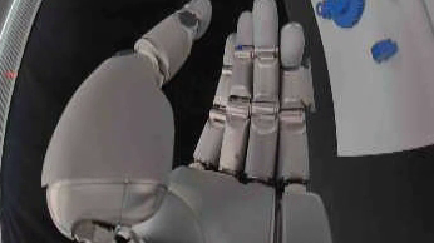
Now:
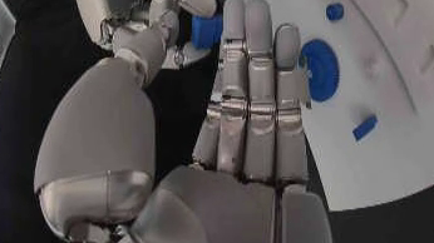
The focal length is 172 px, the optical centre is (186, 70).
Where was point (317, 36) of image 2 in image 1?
out of view
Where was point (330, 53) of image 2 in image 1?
out of view
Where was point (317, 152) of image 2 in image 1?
[339, 83]
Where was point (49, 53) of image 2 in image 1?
out of view
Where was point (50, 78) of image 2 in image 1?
out of view
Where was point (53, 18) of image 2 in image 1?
out of view
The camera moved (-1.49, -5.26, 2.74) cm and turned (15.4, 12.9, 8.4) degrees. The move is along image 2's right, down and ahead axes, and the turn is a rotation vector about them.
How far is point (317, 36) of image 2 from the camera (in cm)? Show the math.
Same point in image 1: out of view, so can't triangulate
Depth: about 16.7 cm
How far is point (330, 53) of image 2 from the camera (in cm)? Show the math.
Same point in image 1: out of view, so can't triangulate
Depth: about 14.6 cm
